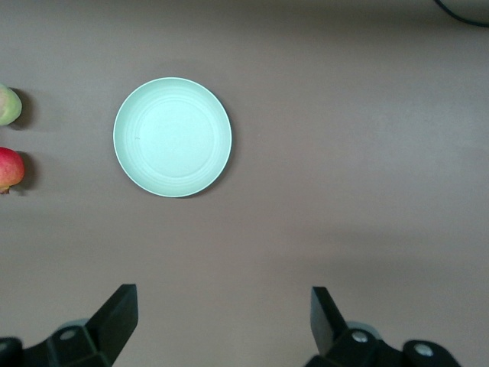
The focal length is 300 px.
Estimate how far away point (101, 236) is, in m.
0.61
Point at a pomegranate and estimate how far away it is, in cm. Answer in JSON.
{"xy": [9, 169], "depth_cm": 54.0}
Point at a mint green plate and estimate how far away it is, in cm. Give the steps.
Pixel: (173, 137)
Edge pixels: (112, 137), (232, 137)
Apparent size = 232 - 112 = 120 px
Physical size: about 23.3 cm
Depth = focal length * physical size / apparent size = 300 * 23.3 / 120 = 58.2 cm
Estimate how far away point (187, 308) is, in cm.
62.0
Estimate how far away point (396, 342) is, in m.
0.62
